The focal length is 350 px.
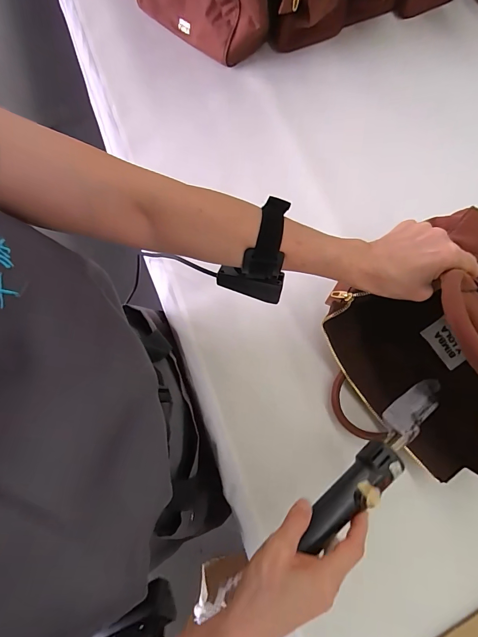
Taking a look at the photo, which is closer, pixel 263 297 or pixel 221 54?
pixel 263 297

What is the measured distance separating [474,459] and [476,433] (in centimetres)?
2.8

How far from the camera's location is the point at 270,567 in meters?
0.271

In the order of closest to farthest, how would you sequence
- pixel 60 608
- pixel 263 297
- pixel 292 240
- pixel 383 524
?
pixel 60 608 → pixel 292 240 → pixel 263 297 → pixel 383 524

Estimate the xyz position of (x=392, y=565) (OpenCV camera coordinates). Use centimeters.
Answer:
(18.0, 29.1, 41.1)

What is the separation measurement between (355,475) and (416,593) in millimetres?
194

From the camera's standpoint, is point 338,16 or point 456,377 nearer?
point 456,377

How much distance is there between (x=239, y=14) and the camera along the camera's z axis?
557 millimetres

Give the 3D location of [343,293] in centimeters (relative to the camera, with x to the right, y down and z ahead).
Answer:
(12.4, -2.9, 41.3)

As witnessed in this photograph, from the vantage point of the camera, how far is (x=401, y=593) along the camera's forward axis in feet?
1.293

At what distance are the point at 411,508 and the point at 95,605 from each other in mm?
402

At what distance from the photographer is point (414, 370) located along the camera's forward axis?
17.67 inches

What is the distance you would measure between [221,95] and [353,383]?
1.809 ft

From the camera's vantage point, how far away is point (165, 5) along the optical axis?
2.114ft

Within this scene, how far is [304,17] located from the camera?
57.8cm

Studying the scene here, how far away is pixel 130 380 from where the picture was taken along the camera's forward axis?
26.5 cm

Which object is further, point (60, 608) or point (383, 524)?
point (383, 524)

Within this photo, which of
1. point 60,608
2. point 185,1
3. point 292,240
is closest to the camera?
point 60,608

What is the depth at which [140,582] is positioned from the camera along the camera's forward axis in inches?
8.26

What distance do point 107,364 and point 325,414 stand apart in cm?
29.0

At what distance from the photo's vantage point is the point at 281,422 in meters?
0.443

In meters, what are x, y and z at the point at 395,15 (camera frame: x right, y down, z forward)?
(0.299, -0.577, 0.665)

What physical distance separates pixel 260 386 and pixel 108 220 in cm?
28.5
